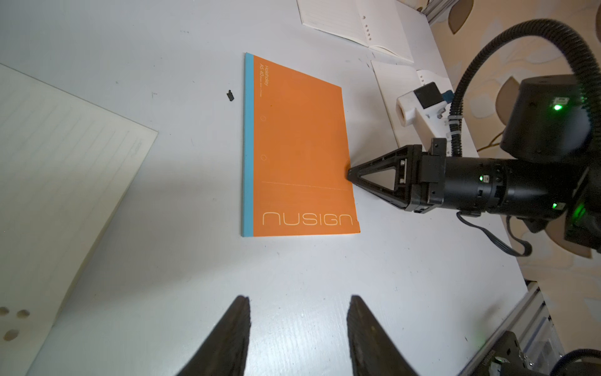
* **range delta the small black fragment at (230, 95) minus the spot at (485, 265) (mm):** -165
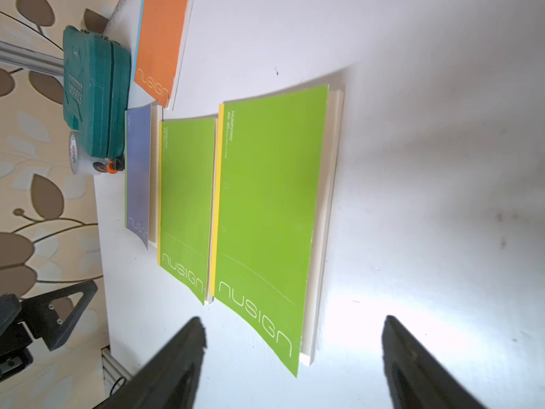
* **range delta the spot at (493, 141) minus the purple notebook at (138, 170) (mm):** -285
